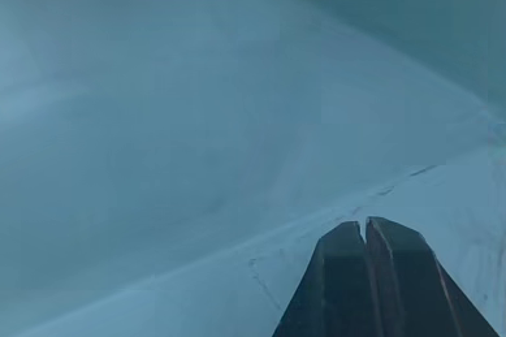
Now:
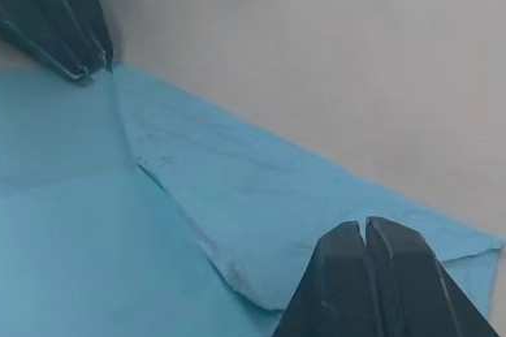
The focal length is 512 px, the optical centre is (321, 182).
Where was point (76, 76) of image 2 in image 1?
moved
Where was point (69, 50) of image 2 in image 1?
moved
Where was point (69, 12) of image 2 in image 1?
moved
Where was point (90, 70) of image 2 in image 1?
moved
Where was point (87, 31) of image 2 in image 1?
moved
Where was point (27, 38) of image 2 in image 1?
moved
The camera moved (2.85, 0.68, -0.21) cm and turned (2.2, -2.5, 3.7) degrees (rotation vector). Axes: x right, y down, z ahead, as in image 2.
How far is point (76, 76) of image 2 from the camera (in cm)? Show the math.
In image 1: it moved, so can't triangulate
Depth by eye ≈ 11.0 cm
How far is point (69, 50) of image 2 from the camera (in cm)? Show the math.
In image 1: it moved, so can't triangulate
Depth by eye ≈ 10.6 cm
